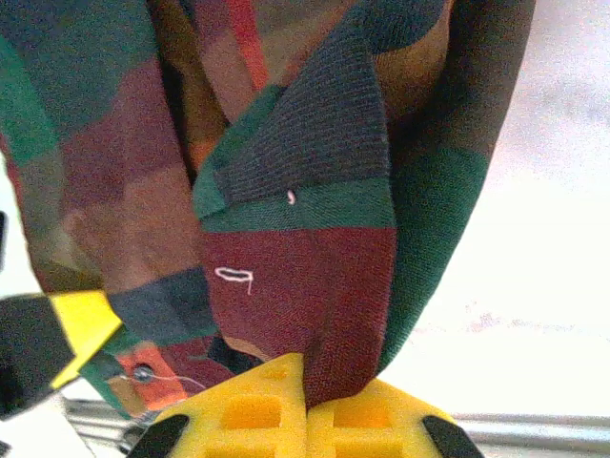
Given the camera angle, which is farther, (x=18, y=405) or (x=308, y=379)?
(x=18, y=405)

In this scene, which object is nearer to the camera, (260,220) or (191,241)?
(260,220)

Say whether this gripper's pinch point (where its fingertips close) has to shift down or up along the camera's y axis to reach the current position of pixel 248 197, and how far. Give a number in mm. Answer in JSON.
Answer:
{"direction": "up", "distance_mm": 47}

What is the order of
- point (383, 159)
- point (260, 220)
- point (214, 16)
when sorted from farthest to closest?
point (214, 16)
point (260, 220)
point (383, 159)

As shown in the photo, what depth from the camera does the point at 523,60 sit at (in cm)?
13.8

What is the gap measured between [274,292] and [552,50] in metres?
0.130

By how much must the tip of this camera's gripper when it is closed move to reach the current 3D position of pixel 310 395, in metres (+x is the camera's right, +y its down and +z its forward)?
(0.000, -0.006, -0.023)

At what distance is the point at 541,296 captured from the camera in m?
0.172

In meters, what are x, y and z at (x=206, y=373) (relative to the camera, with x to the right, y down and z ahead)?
(-0.056, 0.080, 0.211)

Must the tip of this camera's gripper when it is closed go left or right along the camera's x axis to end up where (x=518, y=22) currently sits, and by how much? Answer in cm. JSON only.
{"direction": "right", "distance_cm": 6.4}

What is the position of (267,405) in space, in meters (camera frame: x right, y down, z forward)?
(-0.007, 0.033, 0.070)

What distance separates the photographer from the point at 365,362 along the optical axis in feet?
0.233

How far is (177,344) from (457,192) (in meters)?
0.178

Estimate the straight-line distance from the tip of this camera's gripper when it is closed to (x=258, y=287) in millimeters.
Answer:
38

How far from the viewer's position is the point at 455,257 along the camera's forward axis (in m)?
0.184

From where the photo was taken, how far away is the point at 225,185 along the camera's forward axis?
0.130m

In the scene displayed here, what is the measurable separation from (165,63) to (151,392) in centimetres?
19.2

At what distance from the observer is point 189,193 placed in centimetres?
17.9

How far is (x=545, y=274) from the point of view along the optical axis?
167mm

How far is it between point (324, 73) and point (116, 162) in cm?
15.7

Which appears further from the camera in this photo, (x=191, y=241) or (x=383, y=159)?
(x=191, y=241)

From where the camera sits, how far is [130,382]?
236 millimetres

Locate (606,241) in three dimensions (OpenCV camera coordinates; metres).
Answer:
(0.122, 0.004, 0.150)

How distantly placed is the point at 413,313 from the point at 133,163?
0.157 metres

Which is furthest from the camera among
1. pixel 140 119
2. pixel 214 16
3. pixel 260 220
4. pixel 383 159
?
pixel 140 119

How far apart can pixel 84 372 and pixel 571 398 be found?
27.7cm

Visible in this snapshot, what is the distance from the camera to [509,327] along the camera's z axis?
7.36 inches
